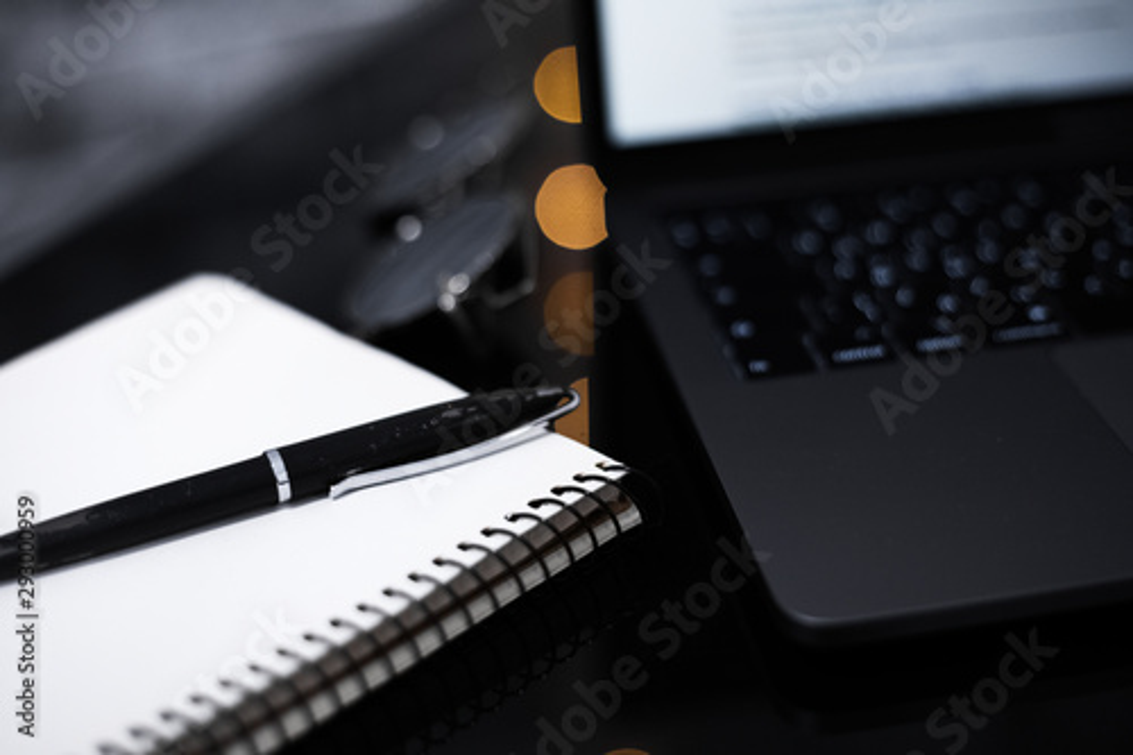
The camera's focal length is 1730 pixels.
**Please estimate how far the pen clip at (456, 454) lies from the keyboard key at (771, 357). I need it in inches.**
2.4 inches

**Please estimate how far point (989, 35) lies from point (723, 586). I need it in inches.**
5.6 inches

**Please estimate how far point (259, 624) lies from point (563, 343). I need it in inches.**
4.3 inches

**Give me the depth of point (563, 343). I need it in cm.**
34.2 centimetres

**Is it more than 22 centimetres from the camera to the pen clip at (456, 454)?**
yep

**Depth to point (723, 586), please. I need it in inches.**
10.8 inches

